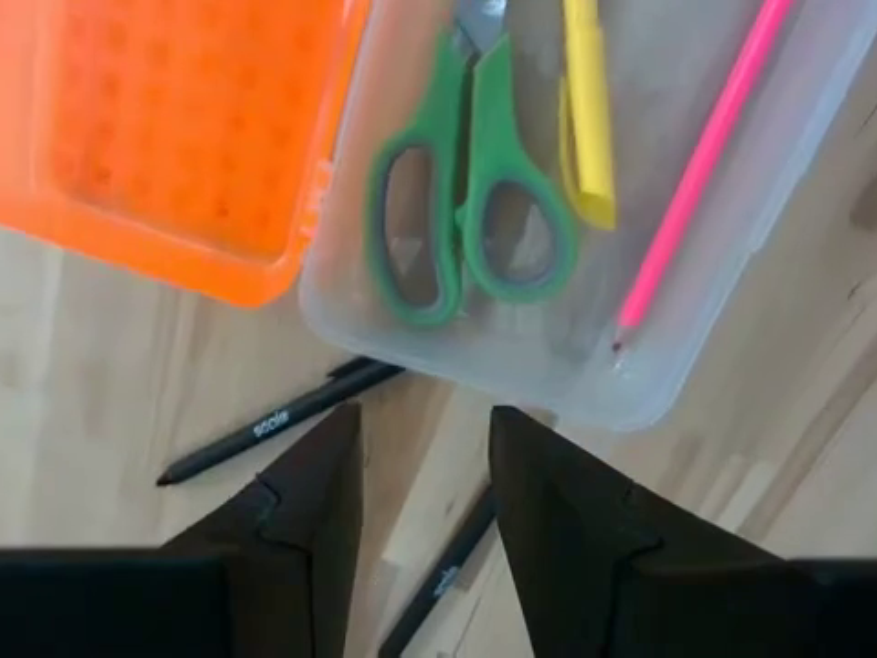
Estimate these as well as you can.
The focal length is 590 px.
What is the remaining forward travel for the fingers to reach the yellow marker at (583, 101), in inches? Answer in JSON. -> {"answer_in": 4.3}
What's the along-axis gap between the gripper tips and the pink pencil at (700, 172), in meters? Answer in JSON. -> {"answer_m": 0.109}
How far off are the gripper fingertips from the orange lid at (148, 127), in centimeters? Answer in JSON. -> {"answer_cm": 18.4}
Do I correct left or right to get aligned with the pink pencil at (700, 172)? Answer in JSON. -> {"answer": "right"}
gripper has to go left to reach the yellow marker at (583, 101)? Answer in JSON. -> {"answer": false}
